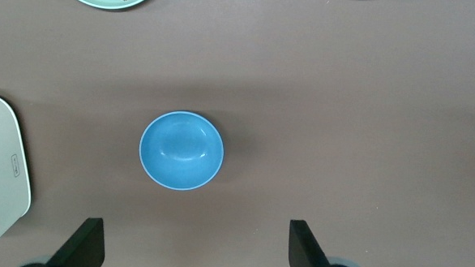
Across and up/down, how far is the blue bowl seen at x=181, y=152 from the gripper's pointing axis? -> 5.3 cm to the left, 4.9 cm down
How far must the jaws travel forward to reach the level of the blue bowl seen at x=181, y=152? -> 37.6 cm
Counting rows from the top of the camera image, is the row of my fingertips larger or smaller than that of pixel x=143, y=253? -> smaller
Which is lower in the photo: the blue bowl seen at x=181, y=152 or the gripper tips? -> the gripper tips
